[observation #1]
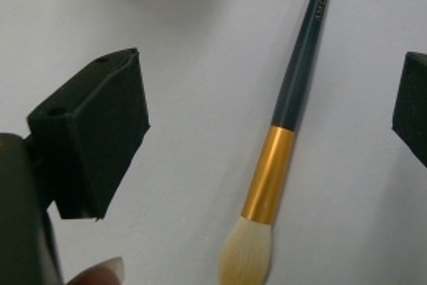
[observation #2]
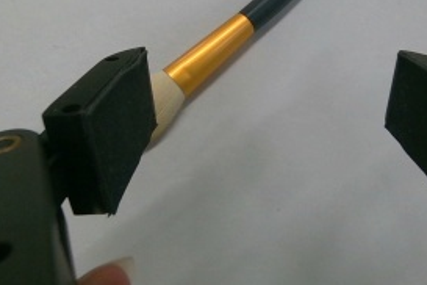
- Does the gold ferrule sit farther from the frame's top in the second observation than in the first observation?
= no
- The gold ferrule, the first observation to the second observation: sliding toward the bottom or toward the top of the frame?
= toward the top
